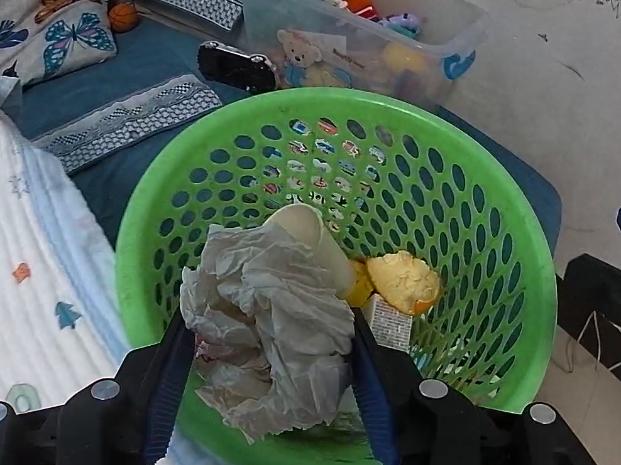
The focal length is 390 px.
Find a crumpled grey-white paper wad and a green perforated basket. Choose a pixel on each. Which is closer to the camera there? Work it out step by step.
Crumpled grey-white paper wad: pixel (272, 332), depth ≈ 9.0 cm
Green perforated basket: pixel (505, 195), depth ≈ 23.7 cm
Compare the depths: 9.0 < 23.7
Answer: crumpled grey-white paper wad
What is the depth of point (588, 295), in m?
0.105
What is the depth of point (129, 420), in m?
0.067
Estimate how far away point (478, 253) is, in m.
0.268
